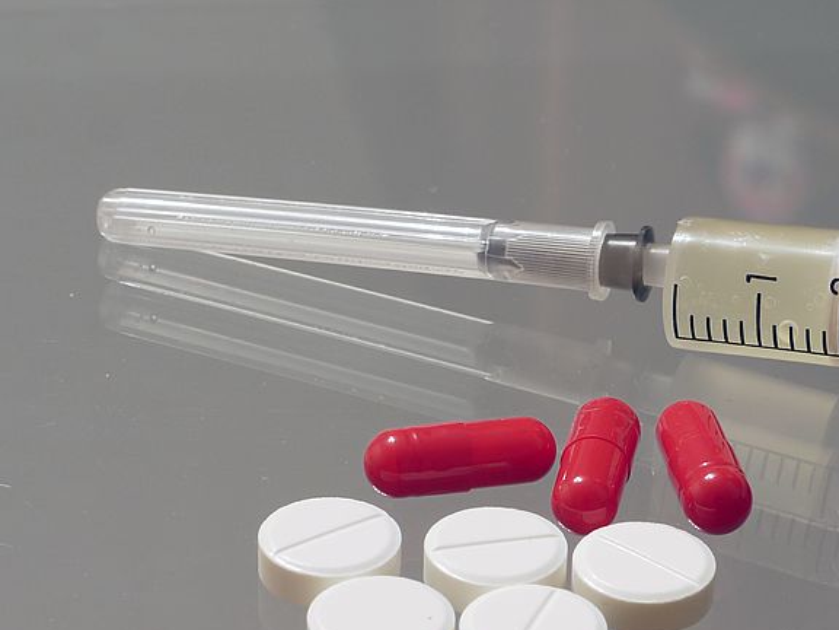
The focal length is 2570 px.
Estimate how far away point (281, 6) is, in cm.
34.1
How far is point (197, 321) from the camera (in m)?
0.274
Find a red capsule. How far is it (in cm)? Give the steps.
Location: (459, 457)
Endpoints: (366, 465), (555, 446)
Size in pixels = sqrt((555 - 366)^2 + (465 - 446)^2) = 190 px
Real size ≈ 1.8 cm
Distance = focal length * real size / size in pixels = 2570 * 1.8 / 190 = 24.3 cm
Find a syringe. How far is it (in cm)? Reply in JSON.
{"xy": [730, 285], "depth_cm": 26.5}
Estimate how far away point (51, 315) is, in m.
0.272
